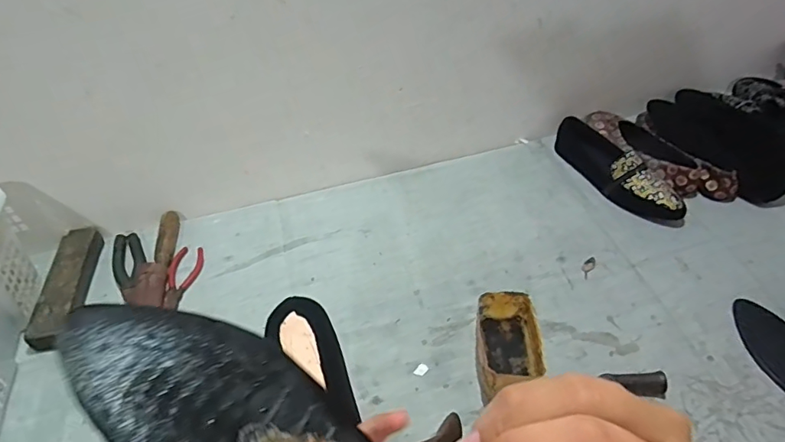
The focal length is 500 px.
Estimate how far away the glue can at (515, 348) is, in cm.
62.9
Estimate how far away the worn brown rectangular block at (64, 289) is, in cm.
74.3
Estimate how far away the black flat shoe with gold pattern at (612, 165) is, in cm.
85.0
